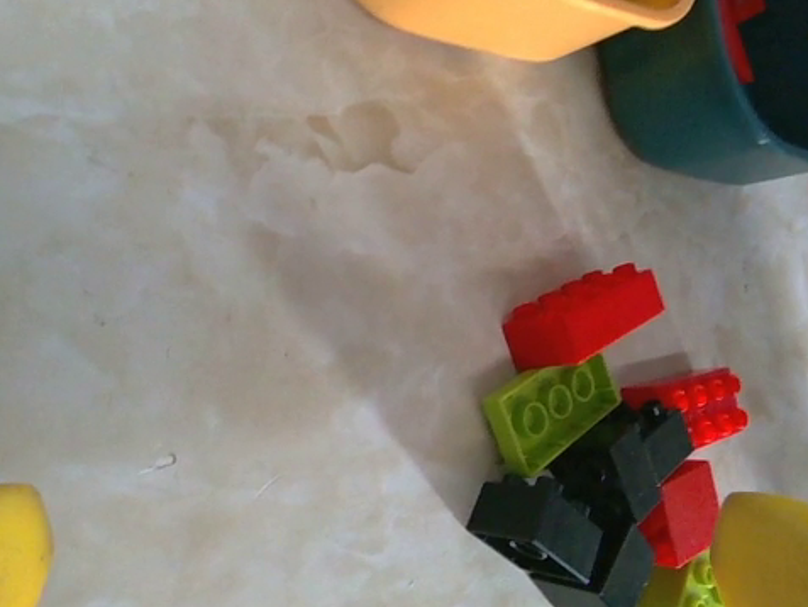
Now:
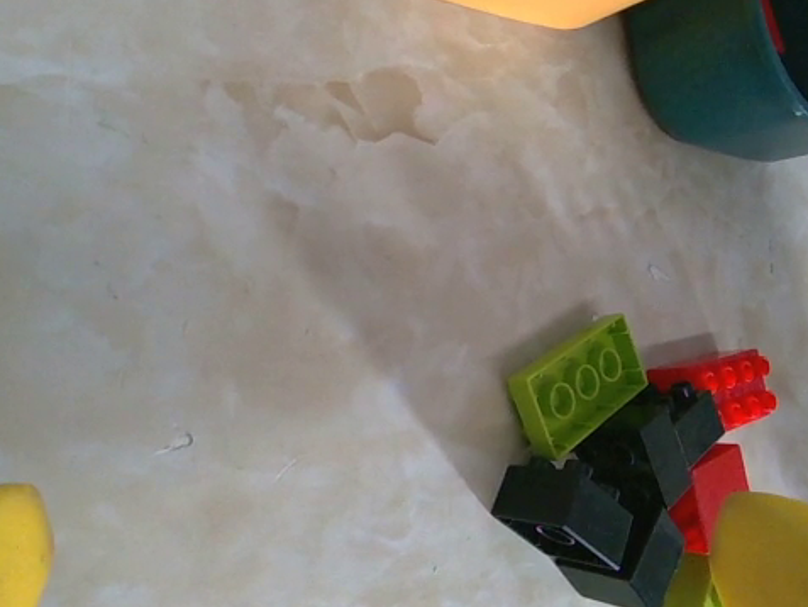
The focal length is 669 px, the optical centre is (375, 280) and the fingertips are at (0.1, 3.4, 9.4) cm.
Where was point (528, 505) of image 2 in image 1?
[500, 521]
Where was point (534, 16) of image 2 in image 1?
[507, 50]
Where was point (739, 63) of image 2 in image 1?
[704, 95]
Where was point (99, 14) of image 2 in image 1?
[89, 56]
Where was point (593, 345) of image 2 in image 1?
[567, 365]
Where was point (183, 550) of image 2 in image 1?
[167, 565]
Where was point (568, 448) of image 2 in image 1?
[541, 465]
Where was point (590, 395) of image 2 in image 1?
[563, 414]
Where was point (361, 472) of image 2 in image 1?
[339, 489]
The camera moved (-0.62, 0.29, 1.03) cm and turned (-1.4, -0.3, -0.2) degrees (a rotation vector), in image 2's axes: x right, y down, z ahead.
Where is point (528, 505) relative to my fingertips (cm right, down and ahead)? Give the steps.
Match in image 1: (500, 521)
Lens distortion: small
Corrected for the turn = (500, 521) rotated by (1.4, 0.3, 0.2) degrees = (502, 503)
Shift in x = 502 − 528 = -26 px
Pixels from centre = 502 − 375 = 127 px
Depth = (focal length × move right − pixels from centre × move ahead) ÷ shift = (669 × (-0.62) − 127 × 1.03) ÷ (-26) = (-414.78 − 130.81) ÷ (-26) = -545.59 ÷ (-26) = 21.0 cm
Right of the camera = (x − centre x) × depth ÷ focal length = (528 − 375) × 21.0 ÷ 669 = 4.8 cm
Down from the camera = (y − centre y) × depth ÷ focal length = (505 − 280) × 21.0 ÷ 669 = 7.1 cm
From the fingertips = (right, down, depth) − fingertips = (4.8, 7.1, 21.0) − (0.1, 3.4, 9.4) = (4.7, 3.7, 11.6) cm
Is that point where the fingertips would close? no
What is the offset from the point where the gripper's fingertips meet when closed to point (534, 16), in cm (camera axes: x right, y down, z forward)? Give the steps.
Match in image 1: (507, 50)
Lens distortion: small
Corrected for the turn = (507, 50) rotated by (1.4, 0.3, 0.2) degrees = (513, 32)
Shift in x = 513 − 534 = -21 px
Pixels from centre = 513 − 375 = 138 px
Depth = (focal length × move right − pixels from centre × move ahead) ÷ shift = (669 × (-0.62) − 138 × 1.03) ÷ (-21) = (-414.78 − 142.14) ÷ (-21) = -556.92 ÷ (-21) = 26.5 cm
Right of the camera = (x − centre x) × depth ÷ focal length = (534 − 375) × 26.5 ÷ 669 = 6.3 cm
Down from the camera = (y − centre y) × depth ÷ focal length = (16 − 280) × 26.5 ÷ 669 = -10.5 cm
From the fingertips = (right, down, depth) − fingertips = (6.3, -10.5, 26.5) − (0.1, 3.4, 9.4) = (6.2, -13.9, 17.1) cm
Is that point where the fingertips would close? no
